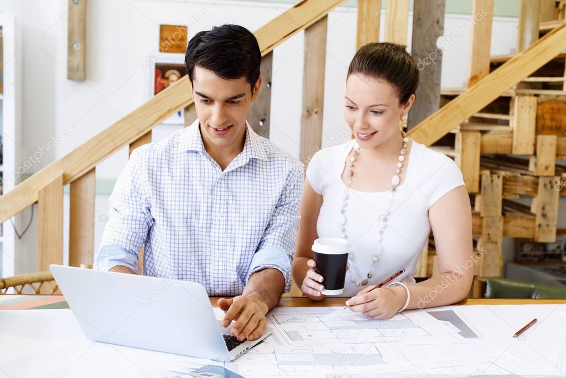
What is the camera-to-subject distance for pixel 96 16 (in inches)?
151

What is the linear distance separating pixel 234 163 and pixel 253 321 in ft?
1.73

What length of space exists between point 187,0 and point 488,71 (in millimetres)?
2133

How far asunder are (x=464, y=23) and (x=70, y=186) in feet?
10.3

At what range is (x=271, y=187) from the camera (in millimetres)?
1657

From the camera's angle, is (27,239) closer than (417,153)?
No

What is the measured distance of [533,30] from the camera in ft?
11.5

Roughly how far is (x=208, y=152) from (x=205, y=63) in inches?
11.0

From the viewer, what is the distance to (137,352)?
3.85 feet

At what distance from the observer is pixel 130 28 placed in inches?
153

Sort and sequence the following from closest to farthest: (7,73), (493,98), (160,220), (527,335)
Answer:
(527,335)
(160,220)
(493,98)
(7,73)

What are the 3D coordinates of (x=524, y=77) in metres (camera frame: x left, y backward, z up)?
(-1.15, -2.77, 0.53)

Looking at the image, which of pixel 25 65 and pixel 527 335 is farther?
pixel 25 65

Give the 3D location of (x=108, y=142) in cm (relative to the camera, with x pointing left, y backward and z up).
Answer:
(67, -223, 18)

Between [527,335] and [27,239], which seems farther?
[27,239]

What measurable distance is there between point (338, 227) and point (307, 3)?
3.27 feet

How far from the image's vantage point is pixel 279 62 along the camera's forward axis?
4027mm

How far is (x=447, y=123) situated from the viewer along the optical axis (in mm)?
2648

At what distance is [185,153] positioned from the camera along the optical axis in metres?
1.63

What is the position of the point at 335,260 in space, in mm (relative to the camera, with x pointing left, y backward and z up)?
(-127, -1402, -172)

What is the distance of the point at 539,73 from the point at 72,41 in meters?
2.88

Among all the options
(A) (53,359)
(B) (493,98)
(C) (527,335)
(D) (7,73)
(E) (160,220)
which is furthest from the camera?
(D) (7,73)

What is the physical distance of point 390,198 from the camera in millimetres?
1756
